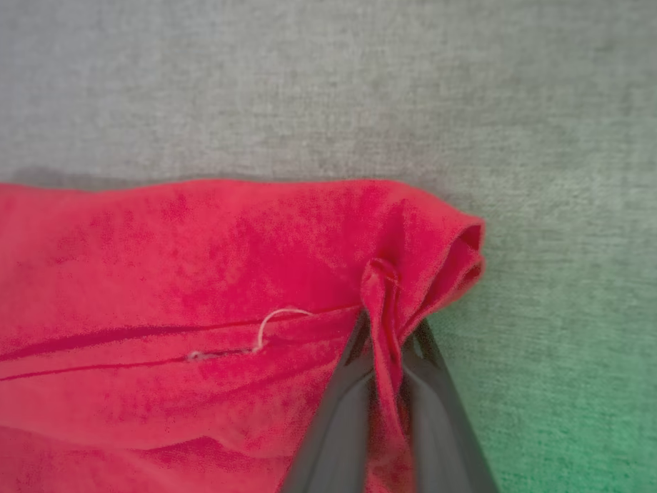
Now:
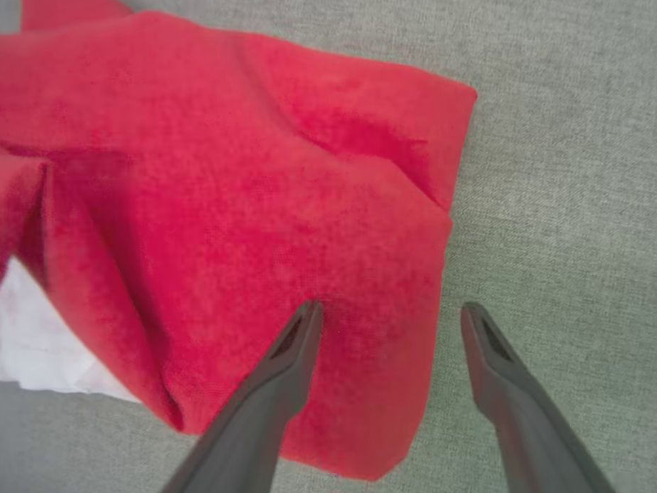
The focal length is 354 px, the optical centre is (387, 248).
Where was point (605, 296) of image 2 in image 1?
[649, 454]
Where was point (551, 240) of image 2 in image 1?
[552, 370]
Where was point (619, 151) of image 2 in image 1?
[656, 214]
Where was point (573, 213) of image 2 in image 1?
[584, 325]
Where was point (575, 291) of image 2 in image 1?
[599, 448]
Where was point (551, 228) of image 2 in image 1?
[550, 353]
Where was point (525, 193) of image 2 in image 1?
[502, 301]
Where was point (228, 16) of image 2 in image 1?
[91, 101]
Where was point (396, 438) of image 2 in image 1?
out of view
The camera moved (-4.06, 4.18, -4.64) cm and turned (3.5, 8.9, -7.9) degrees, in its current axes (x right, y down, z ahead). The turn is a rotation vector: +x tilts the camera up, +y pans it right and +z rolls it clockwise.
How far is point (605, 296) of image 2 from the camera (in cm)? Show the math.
Match in image 1: (649, 454)
Lens distortion: too large to triangulate
Depth ≈ 13.1 cm
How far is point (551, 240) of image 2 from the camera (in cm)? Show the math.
Match in image 1: (552, 370)
Lens distortion: small
Without the rotation = (552, 370) rotated by (-3.5, -8.9, 7.9) degrees = (474, 405)
Parallax in y = 405 − 240 = 165 px
Pixels from centre = 405 − 248 = 157 px
Depth = (focal length × move down − pixels from centre × move ahead) / parallax = (354 × 4.18 − 157 × (-4.64)) / 165 = (1479.72 − (-728.48)) / 165 = 2208.2 / 165 = 13.4 cm
